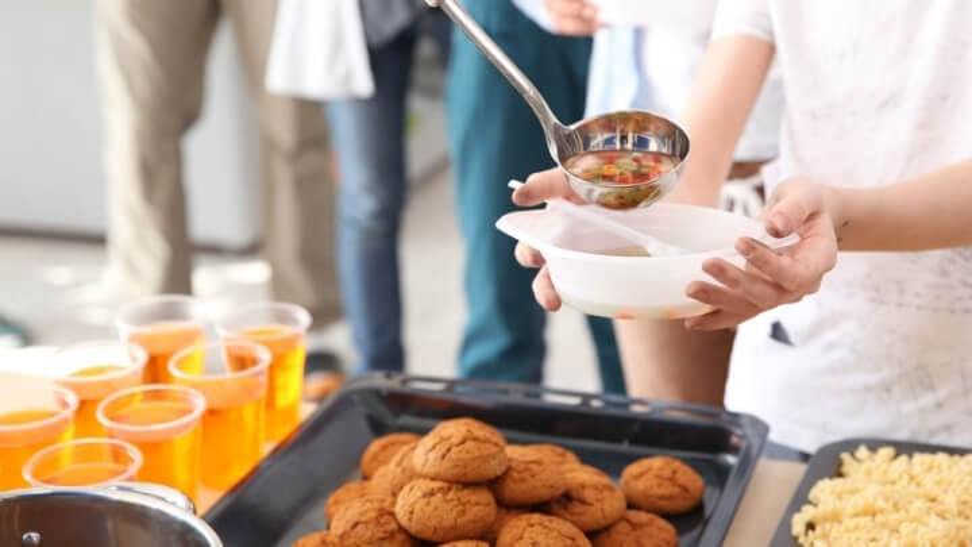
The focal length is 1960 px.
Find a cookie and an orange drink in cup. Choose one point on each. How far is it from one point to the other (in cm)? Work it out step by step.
Cookie: pixel (444, 509), depth ≈ 121.4 cm
Orange drink in cup: pixel (227, 405), depth ≈ 133.8 cm
Gap across the image ≈ 16.1 cm
Depth gap = 133.8 - 121.4 = 12.4 cm
Total distance = sqrt(gap across the image^2 + depth gap^2) = sqrt(16.1^2 + 12.4^2) = 20.3 cm
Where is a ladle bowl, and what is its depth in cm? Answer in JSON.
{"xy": [627, 141], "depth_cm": 131.4}
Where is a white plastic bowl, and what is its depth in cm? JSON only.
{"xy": [632, 273], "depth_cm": 120.4}
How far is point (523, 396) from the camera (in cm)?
142.3
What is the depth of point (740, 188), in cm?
171.0
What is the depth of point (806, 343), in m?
1.479
